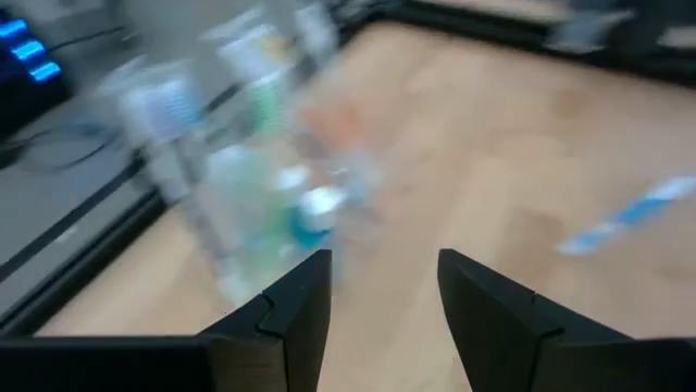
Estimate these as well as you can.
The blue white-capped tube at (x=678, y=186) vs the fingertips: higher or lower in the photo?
higher

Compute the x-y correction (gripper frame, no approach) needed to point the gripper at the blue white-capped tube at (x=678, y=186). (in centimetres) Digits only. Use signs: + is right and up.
30.4, -4.7

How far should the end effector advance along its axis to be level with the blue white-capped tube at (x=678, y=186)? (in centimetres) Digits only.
22.4

